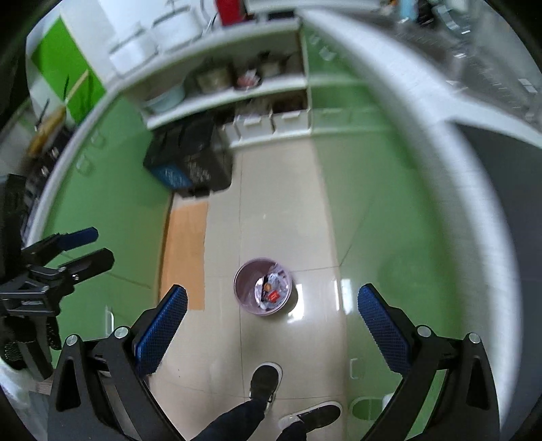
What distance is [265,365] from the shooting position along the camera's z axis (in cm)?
76.2

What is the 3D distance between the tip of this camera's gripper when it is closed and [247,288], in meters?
0.756

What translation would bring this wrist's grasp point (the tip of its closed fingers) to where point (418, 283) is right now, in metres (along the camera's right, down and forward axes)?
(0.168, 0.024, 0.063)

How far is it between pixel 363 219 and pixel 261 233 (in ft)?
2.183

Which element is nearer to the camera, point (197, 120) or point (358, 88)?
point (358, 88)

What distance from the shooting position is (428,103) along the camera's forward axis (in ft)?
0.399

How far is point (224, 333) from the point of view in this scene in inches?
34.09

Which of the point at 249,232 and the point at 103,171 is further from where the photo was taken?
the point at 249,232

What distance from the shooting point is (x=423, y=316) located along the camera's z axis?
175mm

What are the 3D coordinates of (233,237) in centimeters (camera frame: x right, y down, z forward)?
(-20.4, 3.4, 105.4)

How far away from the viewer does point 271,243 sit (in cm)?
100.2

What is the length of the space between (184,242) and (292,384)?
0.922 metres

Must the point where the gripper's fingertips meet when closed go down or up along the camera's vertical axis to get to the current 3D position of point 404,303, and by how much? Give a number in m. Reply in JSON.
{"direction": "down", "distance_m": 0.065}

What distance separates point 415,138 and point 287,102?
1.220 metres

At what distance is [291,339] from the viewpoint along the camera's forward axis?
31.82 inches

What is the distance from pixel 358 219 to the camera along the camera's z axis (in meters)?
0.469

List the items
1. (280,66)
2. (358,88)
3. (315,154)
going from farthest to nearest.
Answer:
(315,154), (280,66), (358,88)

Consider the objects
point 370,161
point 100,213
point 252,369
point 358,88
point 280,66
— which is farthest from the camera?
point 280,66

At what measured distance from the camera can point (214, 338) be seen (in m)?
0.864

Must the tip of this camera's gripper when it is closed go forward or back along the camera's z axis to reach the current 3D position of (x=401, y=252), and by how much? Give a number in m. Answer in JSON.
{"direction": "forward", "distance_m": 0.114}

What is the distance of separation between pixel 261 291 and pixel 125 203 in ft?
2.489

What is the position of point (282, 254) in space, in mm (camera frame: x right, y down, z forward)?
(45, 112, 970)

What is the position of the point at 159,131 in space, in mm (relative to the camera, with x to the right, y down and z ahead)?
(-677, -593, 1004)

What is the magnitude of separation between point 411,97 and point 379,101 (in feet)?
0.252

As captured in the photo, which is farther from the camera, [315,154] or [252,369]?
[315,154]

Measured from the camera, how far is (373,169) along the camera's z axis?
1.016 ft

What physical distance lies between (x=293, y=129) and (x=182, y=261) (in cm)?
99.5
